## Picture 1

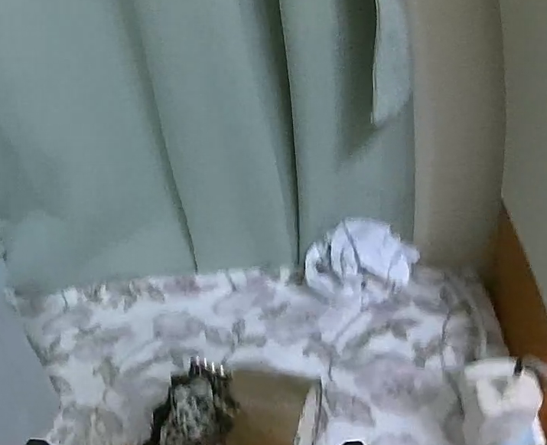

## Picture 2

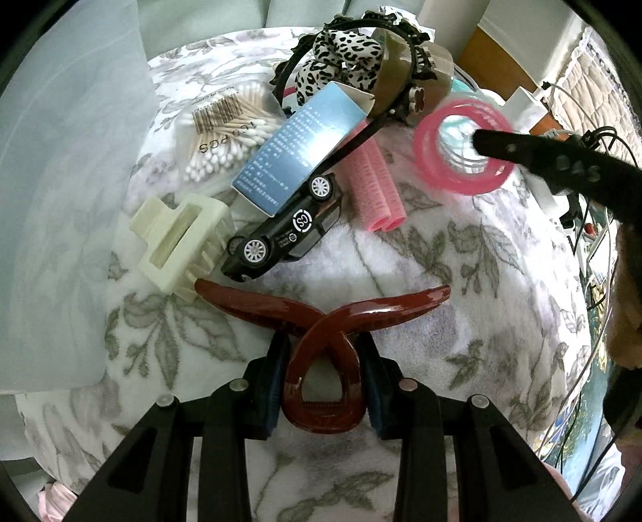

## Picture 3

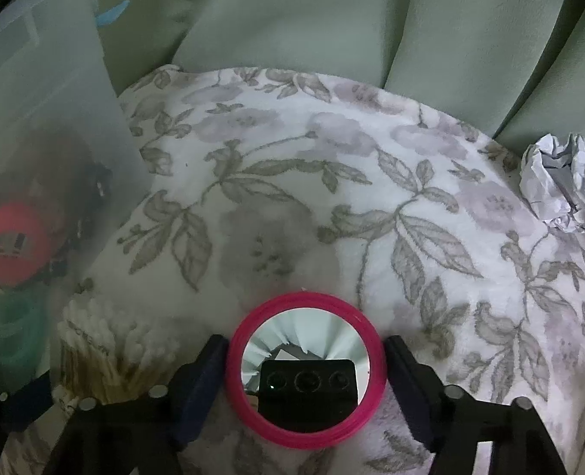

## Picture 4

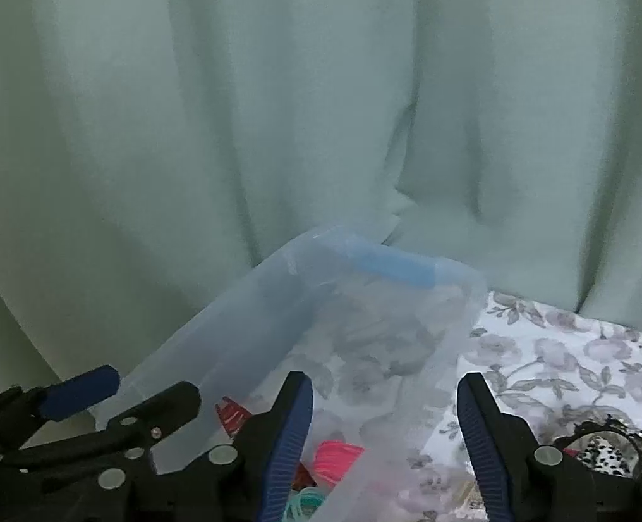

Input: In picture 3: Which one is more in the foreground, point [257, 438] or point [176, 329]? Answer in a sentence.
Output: Point [257, 438] is nearer the lens.
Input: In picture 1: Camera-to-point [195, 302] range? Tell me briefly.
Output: Somewhere near 510 mm.
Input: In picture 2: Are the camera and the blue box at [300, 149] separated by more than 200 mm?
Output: No.
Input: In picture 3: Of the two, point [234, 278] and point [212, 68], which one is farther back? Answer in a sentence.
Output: That would be point [212, 68].
